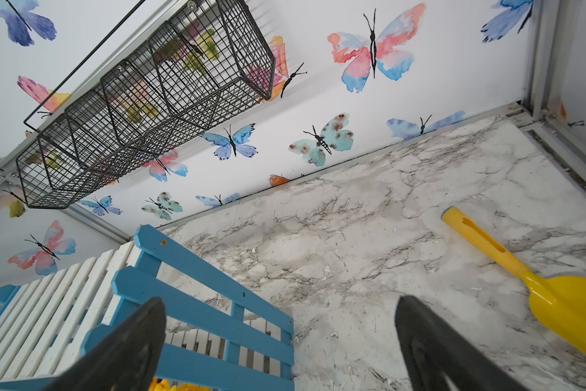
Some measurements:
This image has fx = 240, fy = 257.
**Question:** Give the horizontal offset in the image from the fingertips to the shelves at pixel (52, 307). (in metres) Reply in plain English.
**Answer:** In the left-right direction, the shelves at pixel (52, 307) are displaced from the claw by 0.232 meters to the left.

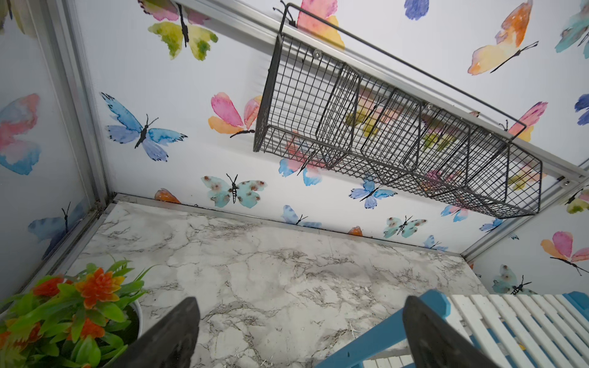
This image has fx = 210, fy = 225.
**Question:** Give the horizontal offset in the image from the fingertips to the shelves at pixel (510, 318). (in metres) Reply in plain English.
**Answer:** In the left-right direction, the shelves at pixel (510, 318) are displaced from the claw by 0.227 meters to the right.

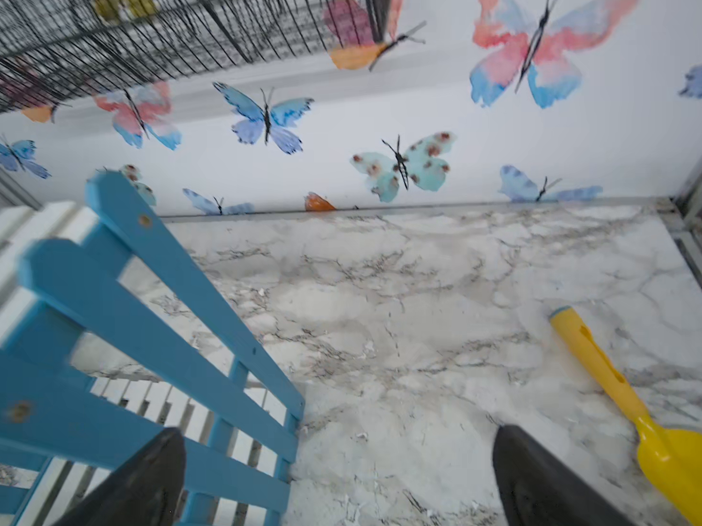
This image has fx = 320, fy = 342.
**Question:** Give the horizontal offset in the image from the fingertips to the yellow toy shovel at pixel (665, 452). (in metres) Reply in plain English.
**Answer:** In the left-right direction, the yellow toy shovel at pixel (665, 452) is displaced from the claw by 0.271 meters to the right.

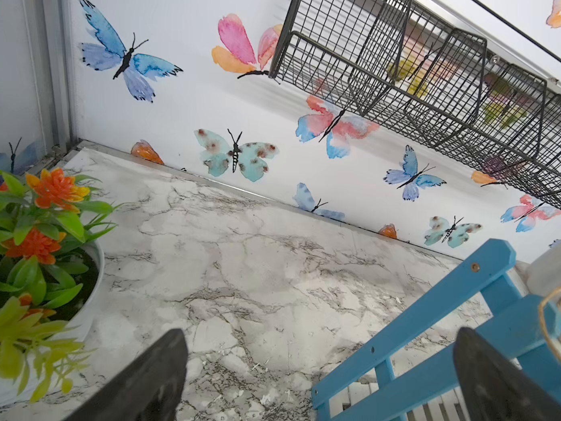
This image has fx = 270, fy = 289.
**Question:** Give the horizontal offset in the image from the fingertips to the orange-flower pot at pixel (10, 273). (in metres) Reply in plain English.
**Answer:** In the left-right direction, the orange-flower pot at pixel (10, 273) is displaced from the claw by 0.207 meters to the left.

